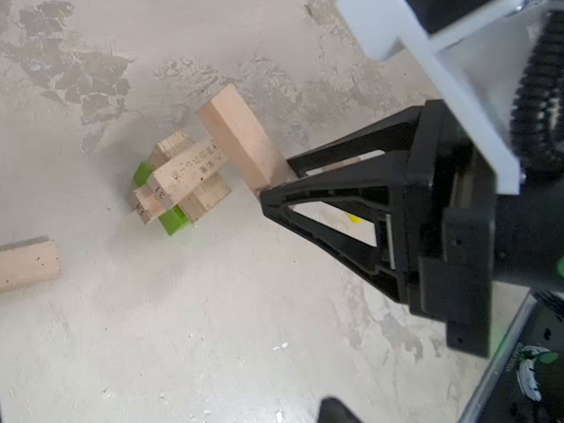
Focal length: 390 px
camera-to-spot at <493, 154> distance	0.164 m
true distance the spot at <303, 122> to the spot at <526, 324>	0.315 m
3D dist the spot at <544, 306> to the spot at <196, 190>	0.457 m
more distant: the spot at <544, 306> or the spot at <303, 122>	the spot at <544, 306>
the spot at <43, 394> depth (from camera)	0.244 m
